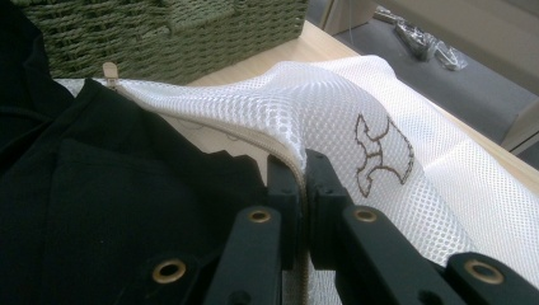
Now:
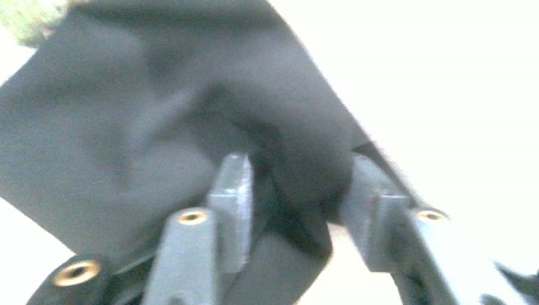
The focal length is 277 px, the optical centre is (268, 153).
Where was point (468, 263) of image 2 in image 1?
on the gripper
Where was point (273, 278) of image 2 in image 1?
out of view
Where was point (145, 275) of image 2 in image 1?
on the gripper
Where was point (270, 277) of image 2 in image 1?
out of view
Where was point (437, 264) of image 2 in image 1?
on the gripper
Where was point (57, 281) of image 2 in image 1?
on the gripper
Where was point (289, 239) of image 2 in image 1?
out of view
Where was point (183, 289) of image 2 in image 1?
on the gripper
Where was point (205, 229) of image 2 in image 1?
on the gripper
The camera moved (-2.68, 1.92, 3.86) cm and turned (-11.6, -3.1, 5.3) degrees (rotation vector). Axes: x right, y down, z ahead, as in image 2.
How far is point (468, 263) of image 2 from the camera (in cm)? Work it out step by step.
In image 1: it moves with the camera, so can't triangulate
Estimated depth: about 5.4 cm
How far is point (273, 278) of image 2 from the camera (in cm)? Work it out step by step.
In image 1: out of view, so can't triangulate
Estimated depth: about 12.1 cm
